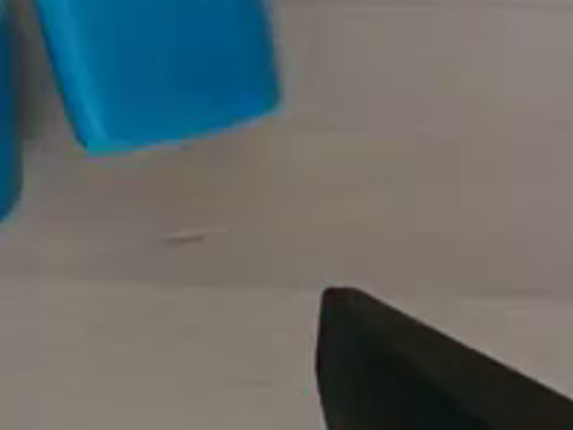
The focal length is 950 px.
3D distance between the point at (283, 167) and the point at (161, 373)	4.1 cm.
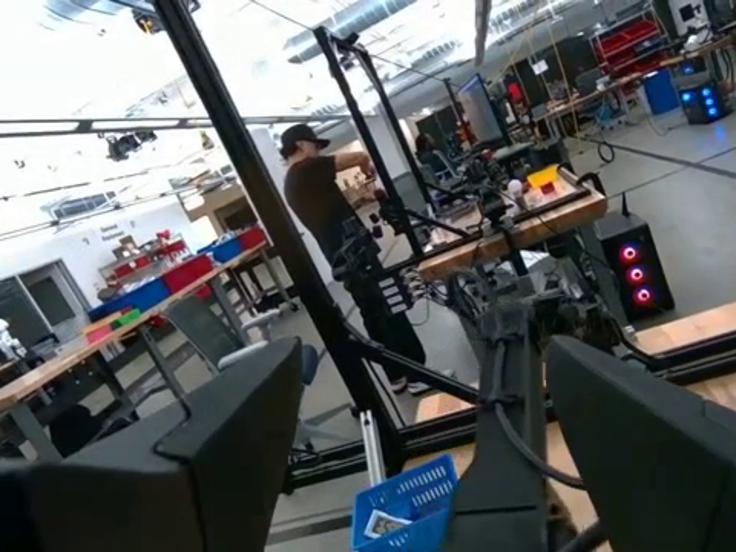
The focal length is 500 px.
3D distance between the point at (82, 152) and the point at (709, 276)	542.6 cm.
